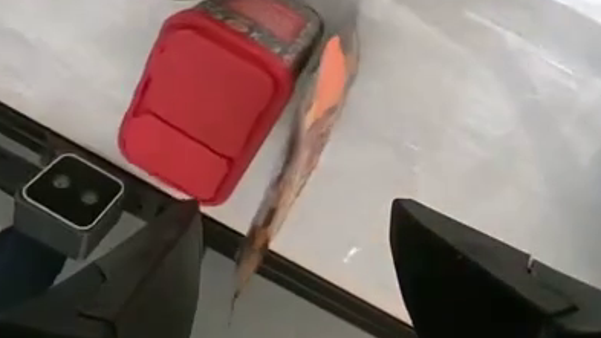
<question>Operator question: is the red paprika tin at (214, 87) on the right of the gripper? Return a boolean.</question>
<answer>false</answer>
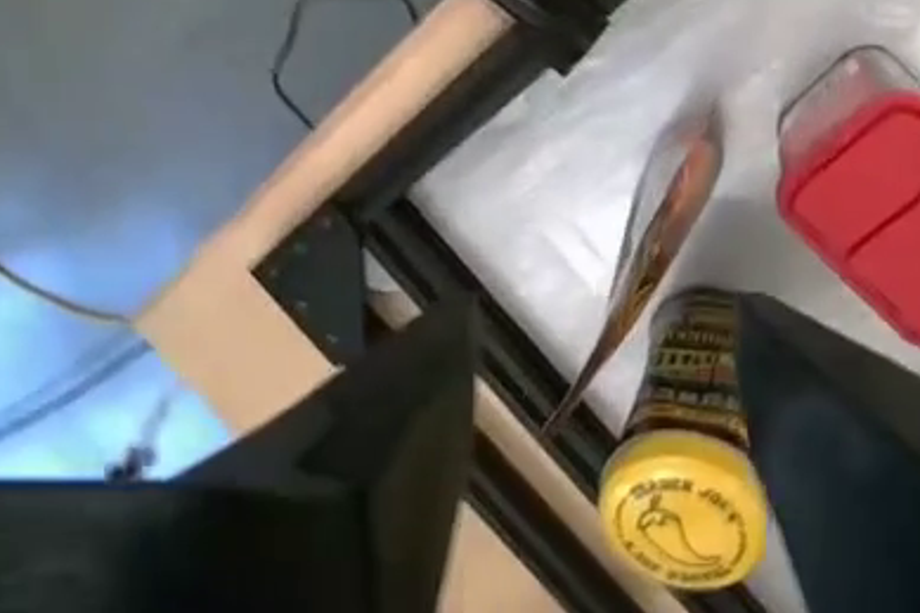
<question>Operator question: is the tin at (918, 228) on the right of the gripper? Return a boolean.</question>
<answer>true</answer>
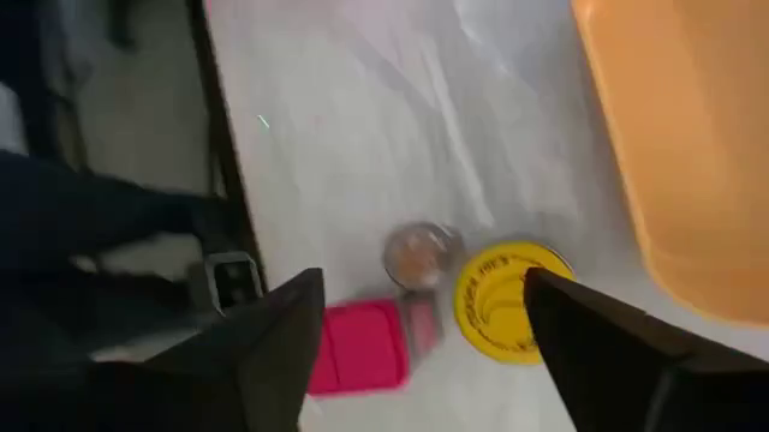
<question>Operator question: is the red tin at (358, 346) on the right of the gripper? Return a boolean.</question>
<answer>false</answer>
